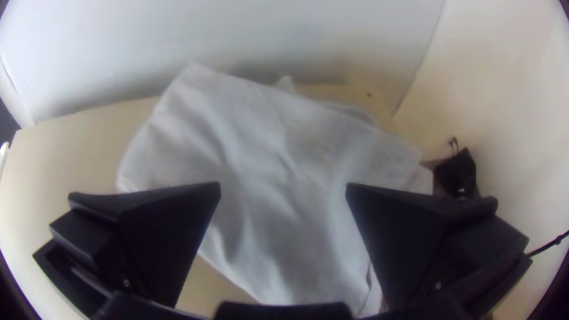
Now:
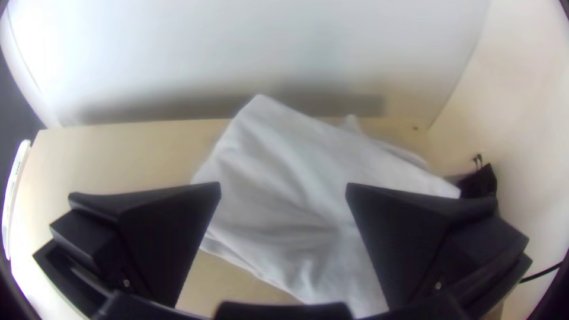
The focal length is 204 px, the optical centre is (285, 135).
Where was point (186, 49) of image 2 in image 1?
[148, 39]
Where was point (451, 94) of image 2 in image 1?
[418, 71]
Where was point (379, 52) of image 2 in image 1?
[335, 29]
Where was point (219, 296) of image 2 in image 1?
hidden
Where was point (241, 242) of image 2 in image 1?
hidden
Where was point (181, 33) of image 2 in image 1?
[142, 24]
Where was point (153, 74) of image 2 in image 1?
[119, 67]
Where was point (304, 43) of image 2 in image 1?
[258, 24]
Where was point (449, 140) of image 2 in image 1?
[421, 121]
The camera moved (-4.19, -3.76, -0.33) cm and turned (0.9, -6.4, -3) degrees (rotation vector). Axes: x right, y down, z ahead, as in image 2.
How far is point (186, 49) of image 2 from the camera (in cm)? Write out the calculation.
Match in image 1: (148, 39)
Lens distortion: too large to triangulate
Depth ≈ 39.9 cm
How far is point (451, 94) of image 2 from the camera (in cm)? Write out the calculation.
Match in image 1: (418, 71)
Lens distortion: too large to triangulate
Depth ≈ 45.6 cm
